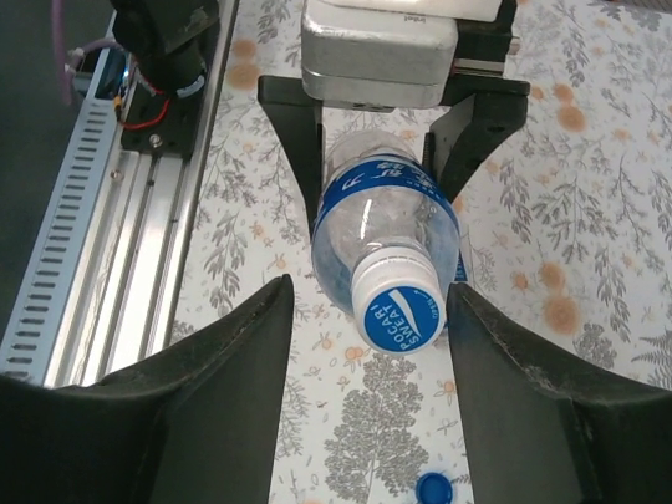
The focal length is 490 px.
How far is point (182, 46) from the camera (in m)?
0.47
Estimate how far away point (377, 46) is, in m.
0.13
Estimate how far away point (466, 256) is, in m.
0.52
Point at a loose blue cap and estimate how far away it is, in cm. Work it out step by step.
Position in the image: (433, 489)
Endpoints: (415, 492), (453, 492)
Apparent span = 453 − 415 = 38 px
Physical span ≈ 3.3 cm
Depth = focal length × physical span / apparent span = 490 × 3.3 / 38 = 42.6 cm
